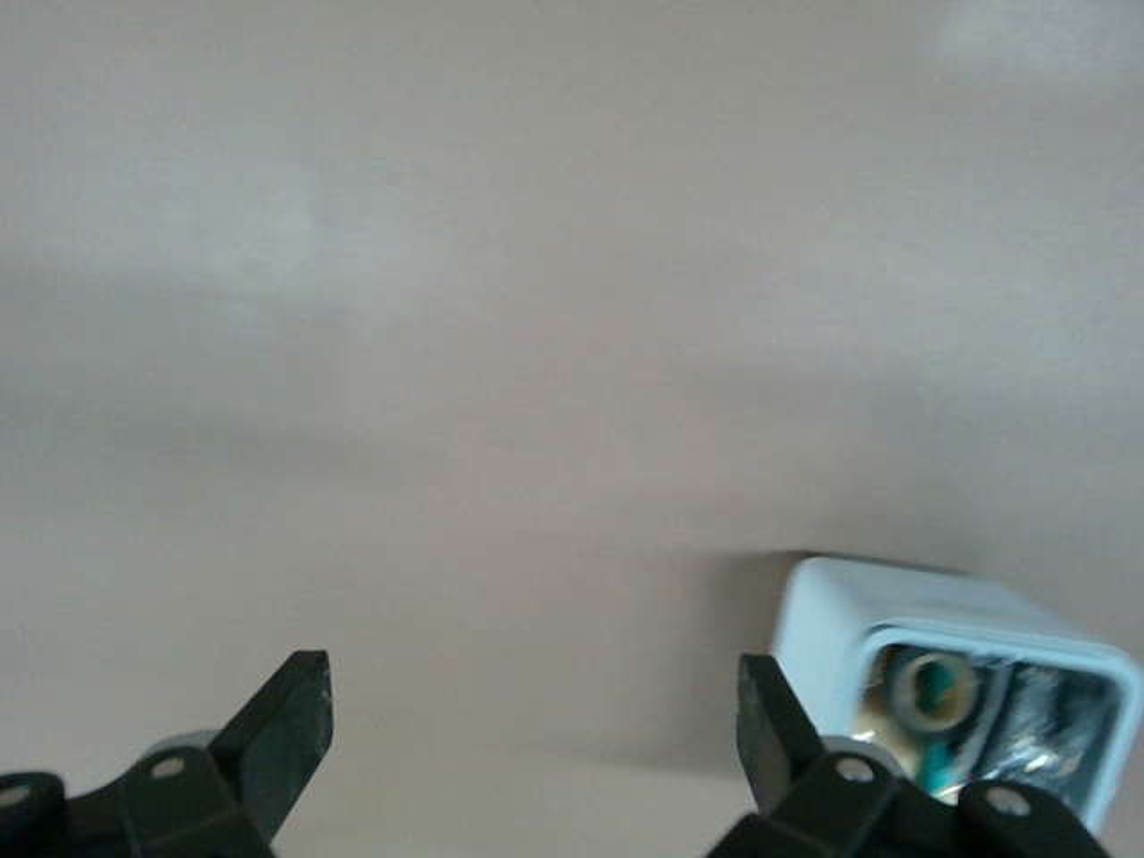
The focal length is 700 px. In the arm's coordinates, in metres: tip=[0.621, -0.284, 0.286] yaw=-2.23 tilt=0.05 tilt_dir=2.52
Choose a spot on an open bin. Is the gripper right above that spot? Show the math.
Open bin: at (957, 690)
Going straight down, the gripper lands at: (561, 472)
Gap right in the image: about 0.207 m
Gap up in the image: about -0.102 m
Image right, in the arm's axes = (cos(yaw), sin(yaw)) = (cos(-2.23), sin(-2.23)) = (-0.612, -0.790)
Image up, in the arm's axes = (-sin(yaw), cos(yaw)) = (0.790, -0.612)
Move = gap right * image right + gap up * image up = 0.207 * (-0.612, -0.790) + (-0.102) * (0.790, -0.612) = (-0.207, -0.101) m
New position = tip + move = (0.621, -0.284) + (-0.207, -0.101) = (0.414, -0.385) m
Length of the move = sqrt((-0.207)^2 + (-0.101)^2) = 0.230 m
Lined up (within 0.02 m)? 0.230 >= 0.02, so no
